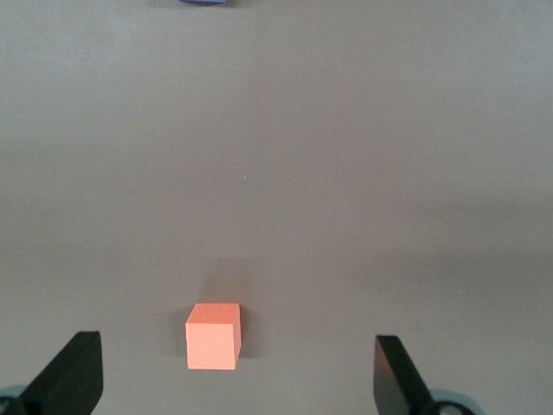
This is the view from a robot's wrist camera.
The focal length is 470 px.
Would the fingertips stop short of the orange block at <212, 328> with the gripper advancing 20 inches?
(A) No
(B) Yes
Answer: A
State which side of the image the orange block at <212, 328> should be moved toward to align with the gripper.
(A) left
(B) right
Answer: B
